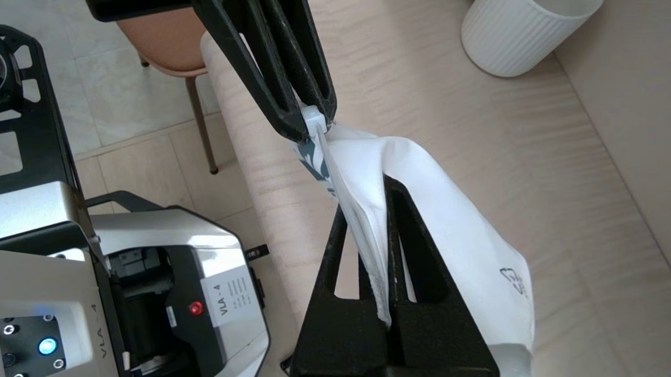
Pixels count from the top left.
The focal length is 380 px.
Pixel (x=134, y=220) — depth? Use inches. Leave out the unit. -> 33.2
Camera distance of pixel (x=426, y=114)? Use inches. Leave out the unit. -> 14.8
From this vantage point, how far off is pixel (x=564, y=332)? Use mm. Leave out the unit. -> 310
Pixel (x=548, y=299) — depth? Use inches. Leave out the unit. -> 12.6
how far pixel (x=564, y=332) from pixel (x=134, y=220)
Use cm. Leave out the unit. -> 83.5
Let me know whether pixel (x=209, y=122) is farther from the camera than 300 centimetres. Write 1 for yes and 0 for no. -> 0
